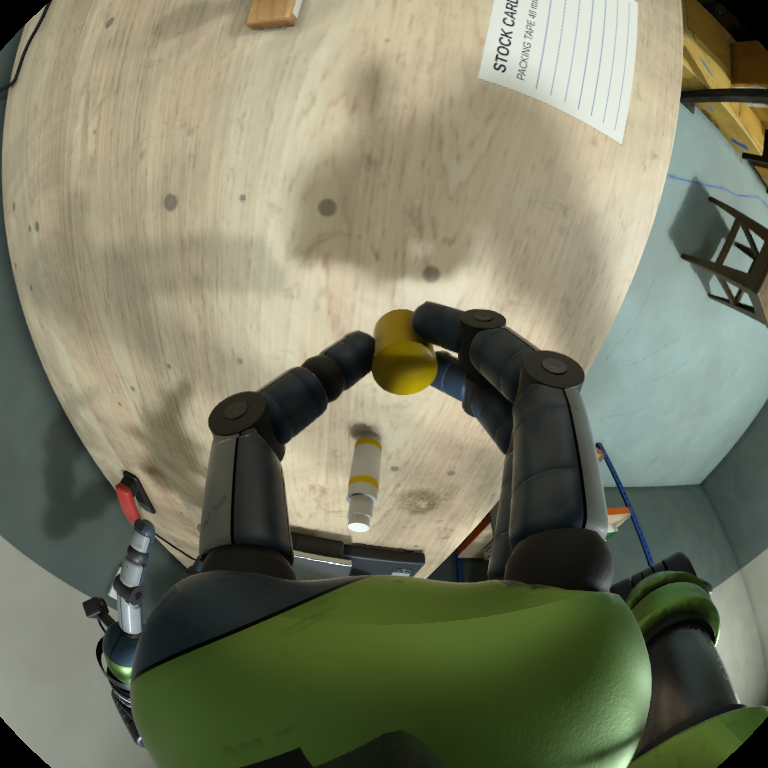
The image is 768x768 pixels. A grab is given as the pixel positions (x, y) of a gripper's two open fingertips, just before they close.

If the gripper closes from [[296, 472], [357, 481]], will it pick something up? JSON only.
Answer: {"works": false, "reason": "finger_hits_object"}

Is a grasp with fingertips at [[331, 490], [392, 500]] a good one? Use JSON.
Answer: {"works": true}

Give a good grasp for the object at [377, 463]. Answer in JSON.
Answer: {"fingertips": [[333, 488], [391, 496]]}

